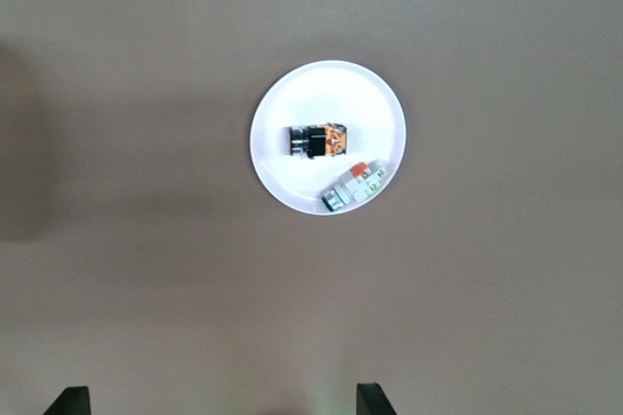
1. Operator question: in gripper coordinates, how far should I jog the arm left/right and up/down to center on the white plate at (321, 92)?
right 9.5 cm, up 17.6 cm
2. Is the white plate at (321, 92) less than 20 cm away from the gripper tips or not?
no
